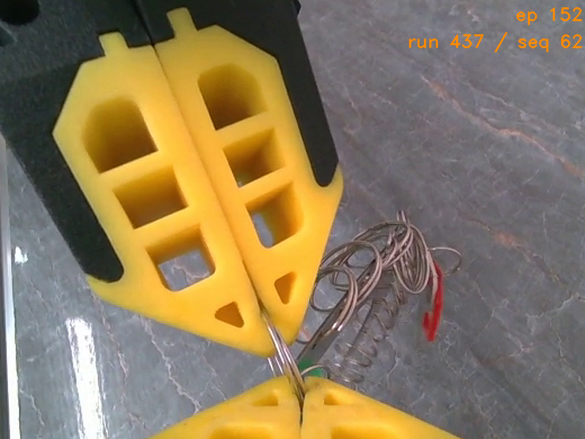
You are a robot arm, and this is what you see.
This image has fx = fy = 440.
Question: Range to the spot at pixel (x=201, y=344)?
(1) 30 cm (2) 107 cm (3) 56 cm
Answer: 1

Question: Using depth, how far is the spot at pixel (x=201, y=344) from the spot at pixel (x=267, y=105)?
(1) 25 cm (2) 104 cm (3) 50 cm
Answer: 1

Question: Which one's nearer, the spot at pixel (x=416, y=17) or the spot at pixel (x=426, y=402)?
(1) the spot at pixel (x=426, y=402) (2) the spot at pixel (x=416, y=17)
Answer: 1

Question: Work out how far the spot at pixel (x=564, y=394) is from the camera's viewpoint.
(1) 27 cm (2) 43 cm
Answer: 1

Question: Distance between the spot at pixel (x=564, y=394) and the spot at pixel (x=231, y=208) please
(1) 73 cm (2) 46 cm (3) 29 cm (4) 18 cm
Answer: 3

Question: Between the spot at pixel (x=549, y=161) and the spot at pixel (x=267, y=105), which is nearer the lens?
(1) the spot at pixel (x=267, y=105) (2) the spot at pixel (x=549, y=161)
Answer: 1

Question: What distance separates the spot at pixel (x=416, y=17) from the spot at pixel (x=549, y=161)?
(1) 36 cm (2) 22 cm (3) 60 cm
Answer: 2

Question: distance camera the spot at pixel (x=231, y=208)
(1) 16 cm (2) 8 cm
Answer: 2

